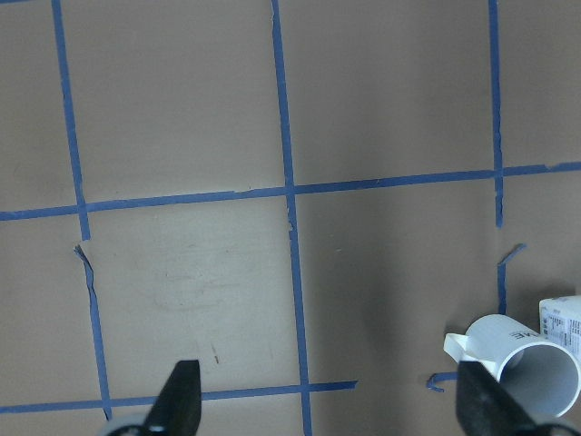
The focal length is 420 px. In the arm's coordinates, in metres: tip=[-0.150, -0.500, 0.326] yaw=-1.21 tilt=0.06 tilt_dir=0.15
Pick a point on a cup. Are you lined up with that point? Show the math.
Cup: pixel (536, 370)
Going straight down, the gripper lands at: (302, 255)
Offset right in the picture ≈ 0.255 m
Offset up in the picture ≈ -0.129 m
Picture right, in the arm's axes = (cos(yaw), sin(yaw)) = (cos(-1.21), sin(-1.21)) = (0.353, -0.936)
Picture up, in the arm's axes = (-sin(yaw), cos(yaw)) = (0.936, 0.353)
Move = offset right × picture right + offset up × picture up = 0.255 × (0.353, -0.936) + (-0.129) × (0.936, 0.353) = (-0.031, -0.284) m
New position = tip + move = (-0.150, -0.500) + (-0.031, -0.284) = (-0.181, -0.784) m
Distance to move = √((-0.031)² + (-0.284)²) = 0.286 m
Lined up (within 0.02 m)? 0.286 ≥ 0.02, so no
